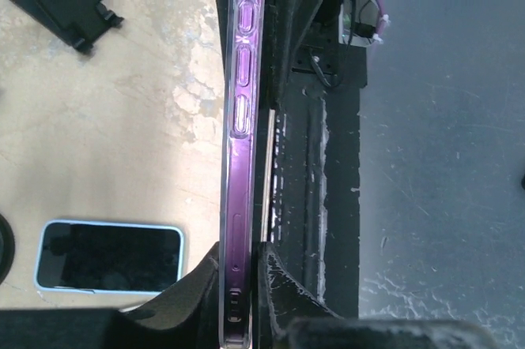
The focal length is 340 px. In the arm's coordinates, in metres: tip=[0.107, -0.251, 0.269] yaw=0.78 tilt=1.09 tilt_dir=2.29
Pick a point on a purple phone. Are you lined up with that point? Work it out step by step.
Purple phone: pixel (236, 173)
Spot straight below the gripper: (245, 250)
Error right in the image: about -0.006 m
Error up in the image: about 0.019 m
Image right, in the arm's axes = (cos(yaw), sin(yaw)) = (cos(0.78), sin(0.78)) = (0.711, 0.703)
Image up, in the arm's axes = (-sin(yaw), cos(yaw)) = (-0.703, 0.711)
Move = error right * image right + error up * image up = -0.006 * (0.711, 0.703) + 0.019 * (-0.703, 0.711) = (-0.018, 0.009) m
Goal = tip + move = (0.107, -0.251) + (-0.018, 0.009) = (0.089, -0.242) m
Length of the move = sqrt((-0.018)^2 + 0.009^2) = 0.02012 m
Lined up (within 0.02 m)? 0.02012 >= 0.02, so no
